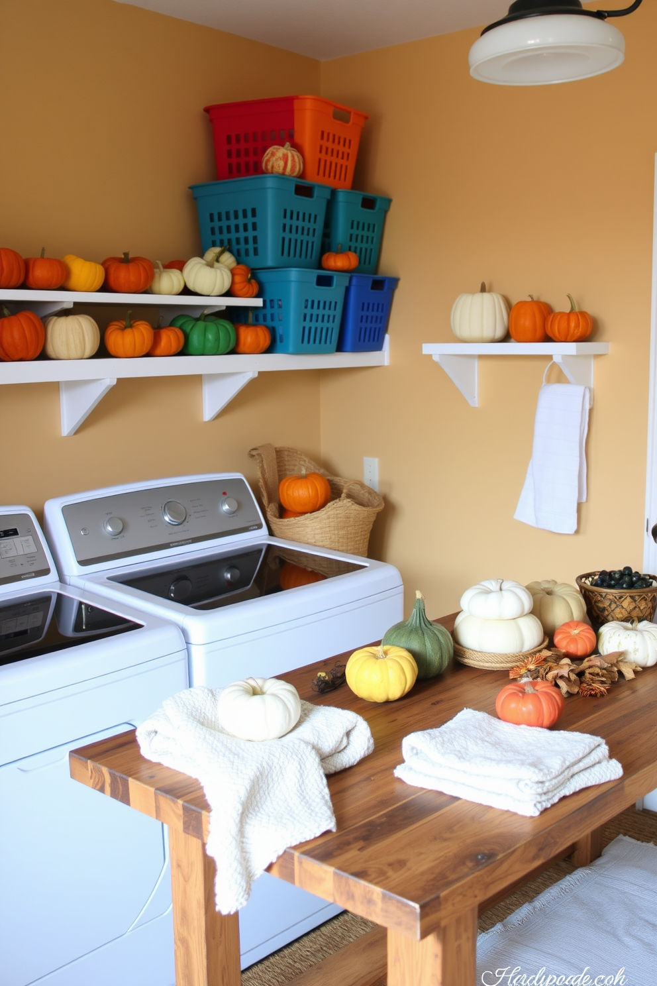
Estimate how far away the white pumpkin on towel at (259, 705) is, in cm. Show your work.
Endpoints: (216, 709), (301, 709)
Real size ≈ 12.1 cm
Size in pixels = 301 − 216 = 85 px
Focal length ≈ 890 px
Distance from the camera = focal length × real size / size in pixels = 890 × 12.1 / 85 = 126.7 cm
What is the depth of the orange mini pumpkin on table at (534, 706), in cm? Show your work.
Endpoints: (495, 703), (564, 703)
Real size ≈ 10.7 cm
Size in pixels = 564 − 495 = 69 px
Distance from the camera = focal length × real size / size in pixels = 890 × 10.7 / 69 = 138.0 cm
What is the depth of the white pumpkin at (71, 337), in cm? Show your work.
Endpoints: (45, 337), (100, 337)
Real size ≈ 13.8 cm
Size in pixels = 100 − 45 = 55 px
Distance from the camera = focal length × real size / size in pixels = 890 × 13.8 / 55 = 223.3 cm
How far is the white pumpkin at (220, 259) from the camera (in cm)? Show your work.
Endpoints: (203, 256), (236, 262)
Real size ≈ 10.1 cm
Size in pixels = √((236 − 203)² + (262 − 256)²) = 34 px
Distance from the camera = focal length × real size / size in pixels = 890 × 10.1 / 34 = 264.4 cm
